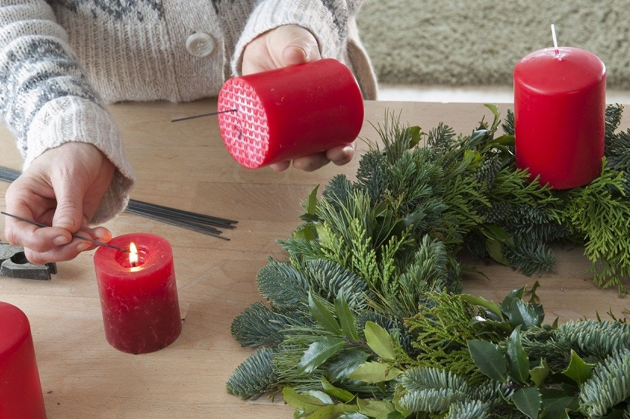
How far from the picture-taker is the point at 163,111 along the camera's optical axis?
1.20 m

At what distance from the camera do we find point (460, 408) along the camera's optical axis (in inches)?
24.4

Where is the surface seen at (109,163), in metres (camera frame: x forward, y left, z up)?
(0.95, 0.23, 0.05)

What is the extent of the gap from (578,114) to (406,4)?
6.36 ft

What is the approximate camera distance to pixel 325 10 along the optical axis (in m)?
1.08

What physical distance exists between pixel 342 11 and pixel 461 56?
55.3 inches

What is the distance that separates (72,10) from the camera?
121 centimetres

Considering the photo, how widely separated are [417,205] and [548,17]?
6.28 feet

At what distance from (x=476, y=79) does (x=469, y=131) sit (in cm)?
135

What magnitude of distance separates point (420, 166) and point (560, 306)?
20 centimetres

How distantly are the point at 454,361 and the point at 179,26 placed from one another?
717 millimetres

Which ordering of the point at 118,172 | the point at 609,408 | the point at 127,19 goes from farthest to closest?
the point at 127,19
the point at 118,172
the point at 609,408

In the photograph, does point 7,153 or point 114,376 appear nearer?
point 114,376

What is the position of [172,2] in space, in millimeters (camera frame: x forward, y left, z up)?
(1179, 198, 288)

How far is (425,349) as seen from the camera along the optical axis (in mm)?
692

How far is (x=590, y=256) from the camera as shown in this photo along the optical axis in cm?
88

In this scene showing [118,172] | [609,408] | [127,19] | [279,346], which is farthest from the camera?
[127,19]

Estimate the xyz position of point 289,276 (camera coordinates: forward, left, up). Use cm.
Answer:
(80, 2, -6)

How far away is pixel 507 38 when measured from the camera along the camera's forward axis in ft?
8.25

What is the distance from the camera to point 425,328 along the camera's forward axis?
70cm

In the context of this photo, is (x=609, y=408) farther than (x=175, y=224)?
No

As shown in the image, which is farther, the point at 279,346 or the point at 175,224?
the point at 175,224

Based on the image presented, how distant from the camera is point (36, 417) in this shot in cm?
71
